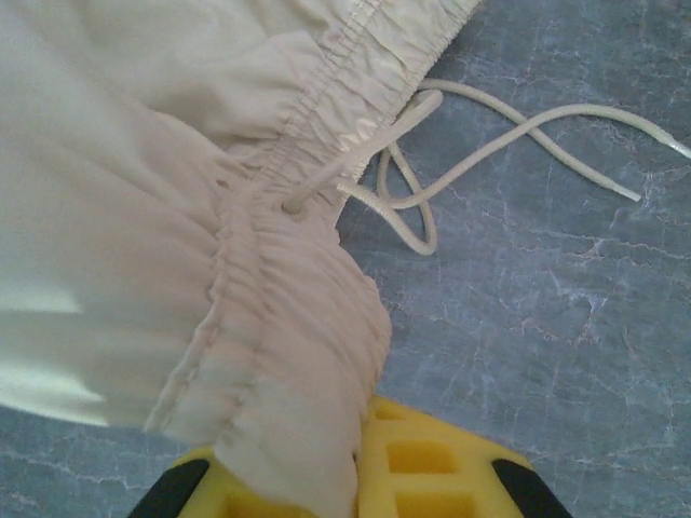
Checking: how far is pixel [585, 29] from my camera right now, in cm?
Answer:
22.4 centimetres
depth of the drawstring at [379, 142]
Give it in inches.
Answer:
8.1 inches
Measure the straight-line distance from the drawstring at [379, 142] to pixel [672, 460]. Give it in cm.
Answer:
23.6 centimetres
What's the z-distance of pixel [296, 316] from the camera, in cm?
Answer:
6.8 centimetres
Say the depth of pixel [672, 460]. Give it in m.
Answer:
0.231 metres
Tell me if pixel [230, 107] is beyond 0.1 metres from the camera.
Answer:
Yes
